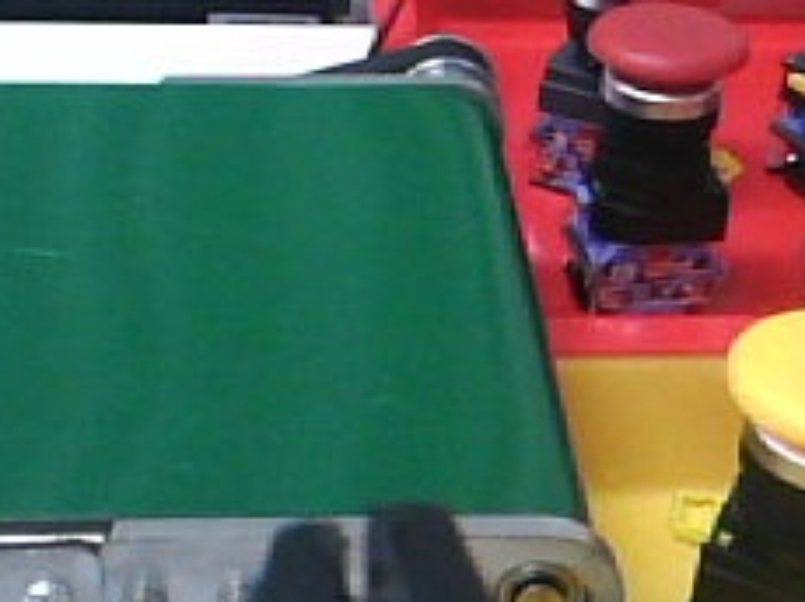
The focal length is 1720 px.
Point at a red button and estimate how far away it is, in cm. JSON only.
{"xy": [659, 47], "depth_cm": 40.4}
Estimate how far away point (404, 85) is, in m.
0.398
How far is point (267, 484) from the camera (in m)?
0.277
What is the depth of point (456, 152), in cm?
37.4
